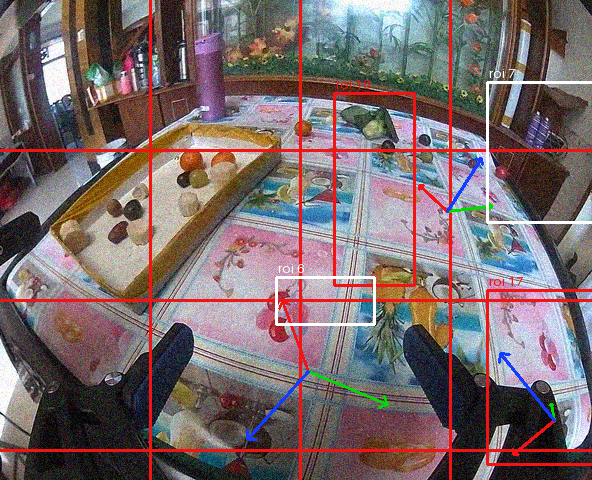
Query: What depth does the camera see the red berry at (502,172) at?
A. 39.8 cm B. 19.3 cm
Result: A
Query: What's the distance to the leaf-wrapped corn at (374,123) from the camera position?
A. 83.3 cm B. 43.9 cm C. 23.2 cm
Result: B
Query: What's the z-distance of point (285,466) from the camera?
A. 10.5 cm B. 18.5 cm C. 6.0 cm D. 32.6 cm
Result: A
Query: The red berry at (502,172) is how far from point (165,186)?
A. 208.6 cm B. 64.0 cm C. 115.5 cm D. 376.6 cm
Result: B
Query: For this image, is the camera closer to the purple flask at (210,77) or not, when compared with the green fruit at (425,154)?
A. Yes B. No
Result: B
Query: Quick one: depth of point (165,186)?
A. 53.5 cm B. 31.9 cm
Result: B
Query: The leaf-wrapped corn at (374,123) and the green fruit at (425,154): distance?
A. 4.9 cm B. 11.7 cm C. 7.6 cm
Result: B
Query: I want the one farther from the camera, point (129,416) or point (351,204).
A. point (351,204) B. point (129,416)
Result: A
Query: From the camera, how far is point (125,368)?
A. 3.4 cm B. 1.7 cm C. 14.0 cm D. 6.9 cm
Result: C
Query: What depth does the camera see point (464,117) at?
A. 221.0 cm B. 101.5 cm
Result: B
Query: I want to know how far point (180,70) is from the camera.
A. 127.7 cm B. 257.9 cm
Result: A
